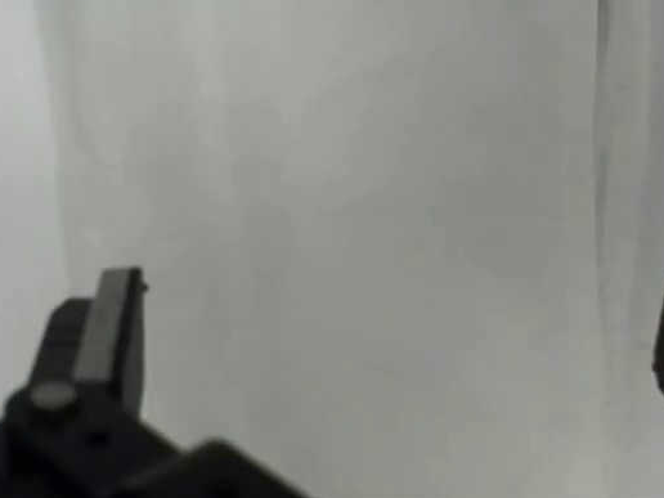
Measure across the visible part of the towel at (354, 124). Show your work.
Real size ≈ 20.4 cm
Opposite edges: (58, 124), (614, 124)
Size in the image = 614 - 58 = 556 px
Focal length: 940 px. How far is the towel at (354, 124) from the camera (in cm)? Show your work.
Depth = focal length × real size / size in the image = 940 × 20.4 / 556 = 34.5 cm
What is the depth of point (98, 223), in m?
0.38
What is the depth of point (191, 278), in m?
0.38
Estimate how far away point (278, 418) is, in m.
0.39
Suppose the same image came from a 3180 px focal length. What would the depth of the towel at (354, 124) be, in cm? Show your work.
Depth = focal length × real size / size in the image = 3180 × 20.4 / 556 = 116.7 cm
